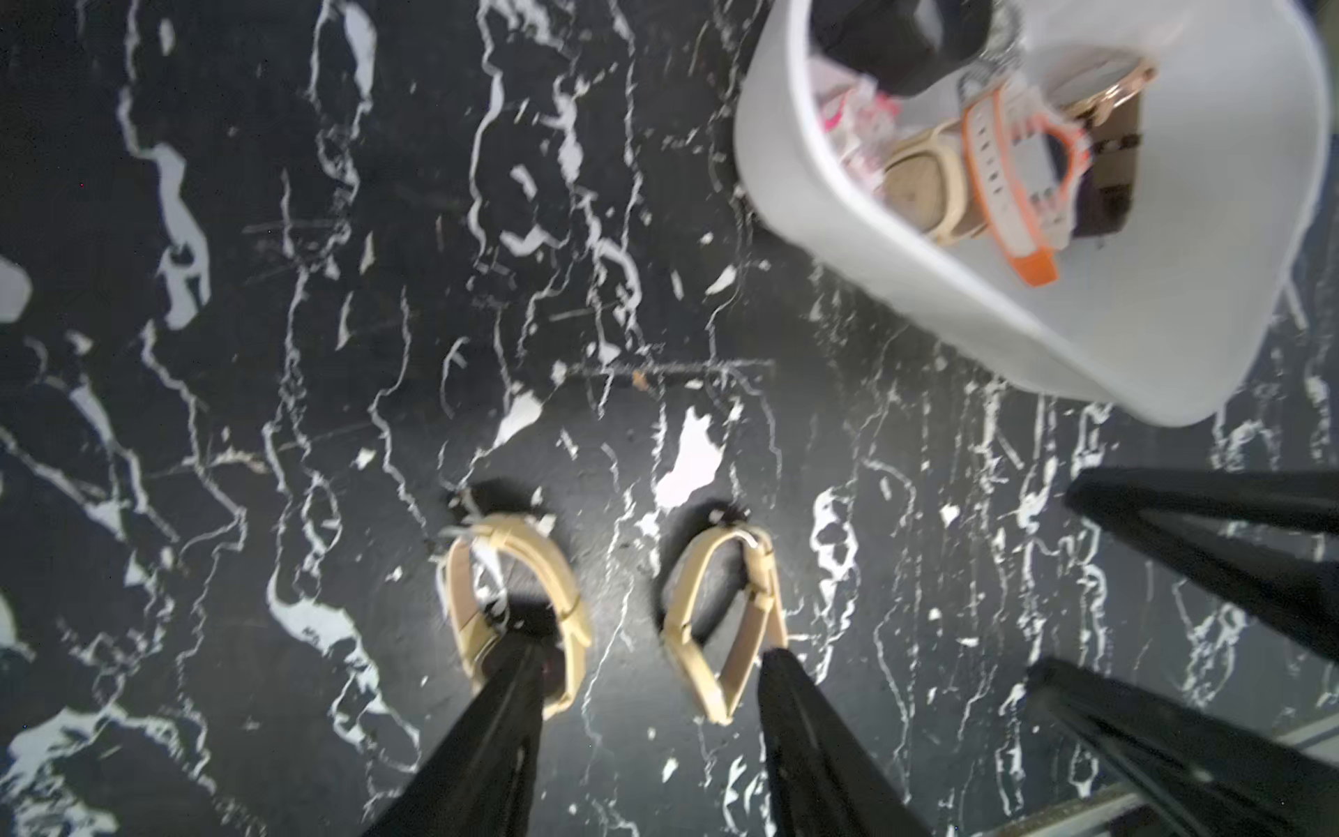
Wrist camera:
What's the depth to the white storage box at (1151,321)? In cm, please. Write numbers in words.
Twenty-two centimetres
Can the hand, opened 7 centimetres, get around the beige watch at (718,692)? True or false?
True
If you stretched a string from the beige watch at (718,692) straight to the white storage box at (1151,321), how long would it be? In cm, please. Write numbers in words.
Twenty-six centimetres
